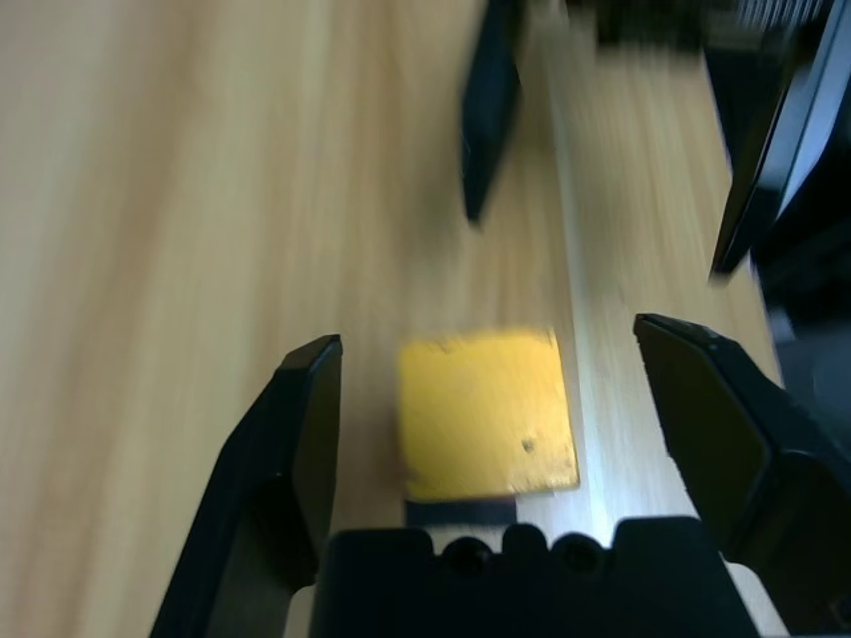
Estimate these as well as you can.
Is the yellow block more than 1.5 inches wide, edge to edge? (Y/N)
Y
